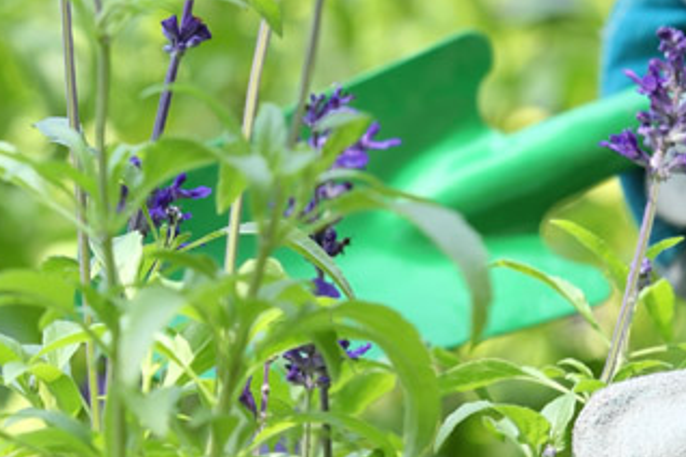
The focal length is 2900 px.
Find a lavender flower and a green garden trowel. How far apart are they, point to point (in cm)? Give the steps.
Lavender flower: at (671, 141), depth ~ 69.4 cm
Green garden trowel: at (471, 192), depth ~ 86.1 cm
Difference across the image ~ 5.1 cm
Depth difference = 86.1 - 69.4 = 16.7 cm
Straight-line distance = sqrt(difference across the image**2 + depth difference**2) = sqrt(5.1**2 + 16.7**2) = 17.5 cm
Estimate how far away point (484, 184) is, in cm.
86.1
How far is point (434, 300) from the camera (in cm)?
83.6
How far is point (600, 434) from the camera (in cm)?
67.9
